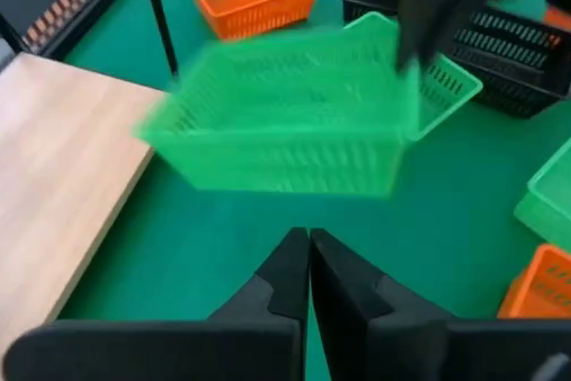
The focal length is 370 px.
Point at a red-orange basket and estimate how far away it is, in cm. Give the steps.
Pixel: (252, 12)
Opposite edges: (198, 7), (311, 7)
Size in the image = 311 - 198 = 113 px
True size ≈ 14.7 cm
Depth = focal length * true size / size in the image = 370 * 14.7 / 113 = 48.1 cm
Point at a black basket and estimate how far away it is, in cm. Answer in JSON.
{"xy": [520, 53], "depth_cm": 45.3}
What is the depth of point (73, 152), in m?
0.331
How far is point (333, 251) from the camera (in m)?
0.085
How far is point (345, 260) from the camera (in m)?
0.079
